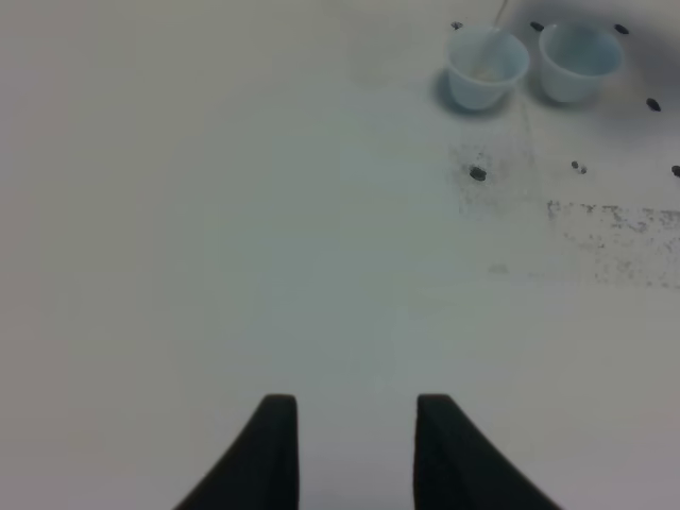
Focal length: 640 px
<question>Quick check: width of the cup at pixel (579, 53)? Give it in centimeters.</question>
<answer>5.4 cm.</answer>
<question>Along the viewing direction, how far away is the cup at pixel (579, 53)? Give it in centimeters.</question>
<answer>47.4 cm.</answer>
